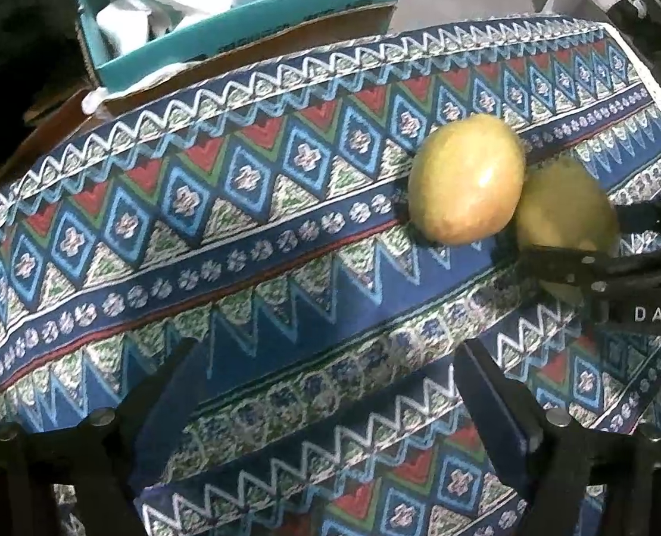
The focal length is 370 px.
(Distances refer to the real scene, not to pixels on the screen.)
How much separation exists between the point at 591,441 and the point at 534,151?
23.1 cm

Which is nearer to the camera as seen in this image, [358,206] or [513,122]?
[358,206]

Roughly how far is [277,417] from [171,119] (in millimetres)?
174

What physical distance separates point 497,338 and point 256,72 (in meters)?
0.217

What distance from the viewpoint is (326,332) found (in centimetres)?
18.7

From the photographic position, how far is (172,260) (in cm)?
17.9

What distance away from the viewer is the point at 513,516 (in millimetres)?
159

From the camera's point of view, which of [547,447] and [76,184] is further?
[76,184]

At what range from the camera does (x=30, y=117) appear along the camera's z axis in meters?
0.464

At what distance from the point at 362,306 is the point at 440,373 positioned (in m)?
0.058

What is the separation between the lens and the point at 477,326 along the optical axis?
19.8 cm

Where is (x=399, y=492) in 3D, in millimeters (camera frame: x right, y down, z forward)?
(36, 120, 166)

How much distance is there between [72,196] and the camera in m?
0.169

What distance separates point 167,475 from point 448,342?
163mm

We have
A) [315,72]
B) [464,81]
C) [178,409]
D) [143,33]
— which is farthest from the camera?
[143,33]

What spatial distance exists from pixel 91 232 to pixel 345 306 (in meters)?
0.146

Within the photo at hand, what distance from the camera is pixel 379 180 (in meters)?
0.211

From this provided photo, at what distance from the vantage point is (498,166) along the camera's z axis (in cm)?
16.4

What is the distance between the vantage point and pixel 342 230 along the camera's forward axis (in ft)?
0.660

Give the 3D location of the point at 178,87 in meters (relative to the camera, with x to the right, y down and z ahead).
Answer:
(-0.143, -0.167, 0.290)

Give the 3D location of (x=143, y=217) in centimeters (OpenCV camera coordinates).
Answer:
(-10.2, -2.6, 17.9)

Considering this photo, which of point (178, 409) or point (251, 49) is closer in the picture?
point (178, 409)

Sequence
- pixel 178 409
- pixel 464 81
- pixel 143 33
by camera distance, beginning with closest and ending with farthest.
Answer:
pixel 178 409 < pixel 464 81 < pixel 143 33
